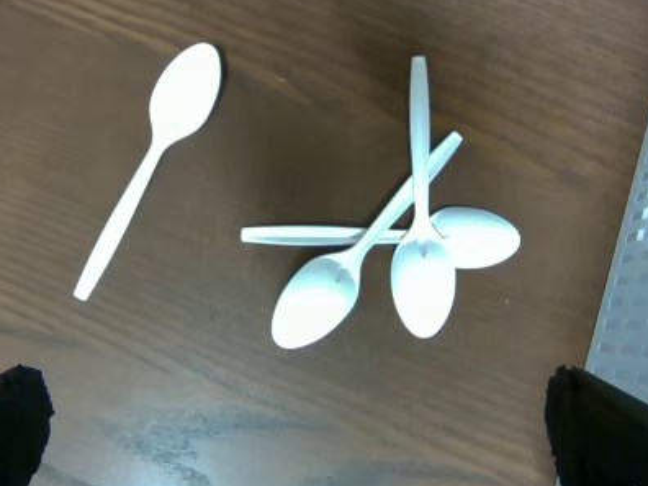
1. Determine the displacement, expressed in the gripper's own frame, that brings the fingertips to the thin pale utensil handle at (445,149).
right by 96 millimetres / down by 40 millimetres / forward by 242 millimetres
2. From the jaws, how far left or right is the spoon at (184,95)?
left by 65 millimetres
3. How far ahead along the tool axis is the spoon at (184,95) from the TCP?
around 249 millimetres
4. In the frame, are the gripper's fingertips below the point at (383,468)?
no
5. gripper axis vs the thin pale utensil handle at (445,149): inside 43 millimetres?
no
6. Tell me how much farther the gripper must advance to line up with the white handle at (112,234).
around 206 millimetres
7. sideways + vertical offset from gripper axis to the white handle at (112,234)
left by 107 millimetres / down by 81 millimetres
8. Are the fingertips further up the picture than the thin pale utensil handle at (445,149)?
no
